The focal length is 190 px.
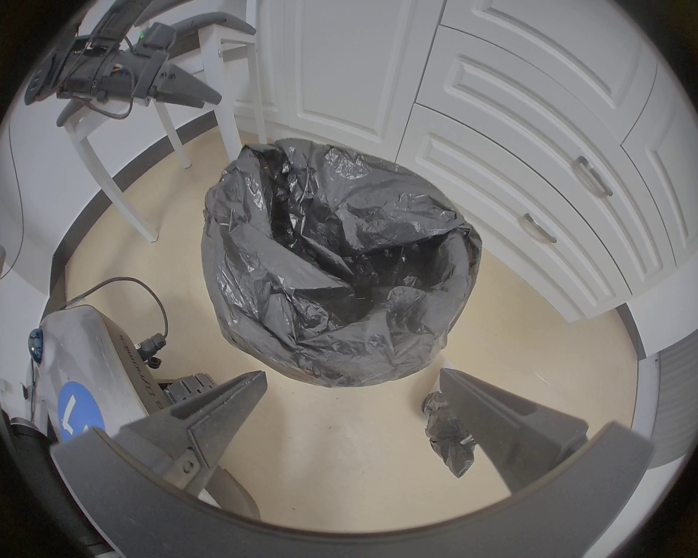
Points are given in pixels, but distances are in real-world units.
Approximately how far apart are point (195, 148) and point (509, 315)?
52.06 inches

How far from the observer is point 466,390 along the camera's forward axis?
0.224 ft

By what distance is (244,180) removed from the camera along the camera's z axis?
0.438 ft

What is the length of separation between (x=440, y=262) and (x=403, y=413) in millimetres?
293

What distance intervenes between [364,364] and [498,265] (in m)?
0.568

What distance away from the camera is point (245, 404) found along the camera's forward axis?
67 mm

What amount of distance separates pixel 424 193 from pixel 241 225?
16.5 cm

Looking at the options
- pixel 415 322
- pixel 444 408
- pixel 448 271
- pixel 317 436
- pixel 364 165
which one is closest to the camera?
pixel 415 322

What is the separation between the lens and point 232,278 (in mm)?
109

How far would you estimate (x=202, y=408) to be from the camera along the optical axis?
0.046m

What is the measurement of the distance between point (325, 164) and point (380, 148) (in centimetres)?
36.0

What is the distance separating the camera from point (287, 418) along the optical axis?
10.64 inches

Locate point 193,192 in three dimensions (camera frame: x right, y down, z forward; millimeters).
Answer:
(-504, -283, 467)

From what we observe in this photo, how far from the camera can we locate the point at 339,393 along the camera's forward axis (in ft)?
0.984

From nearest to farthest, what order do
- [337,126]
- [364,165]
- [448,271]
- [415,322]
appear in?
[415,322], [448,271], [364,165], [337,126]

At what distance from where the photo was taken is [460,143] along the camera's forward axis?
1.036 feet

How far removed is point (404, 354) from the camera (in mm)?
111

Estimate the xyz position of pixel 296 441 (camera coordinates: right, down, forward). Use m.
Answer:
(-0.089, 0.276, 0.254)

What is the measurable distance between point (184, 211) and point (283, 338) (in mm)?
610

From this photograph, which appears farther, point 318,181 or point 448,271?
point 318,181

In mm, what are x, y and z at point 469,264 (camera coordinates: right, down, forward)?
(106, -13, 149)

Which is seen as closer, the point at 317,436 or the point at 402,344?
the point at 402,344

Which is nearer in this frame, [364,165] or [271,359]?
[271,359]
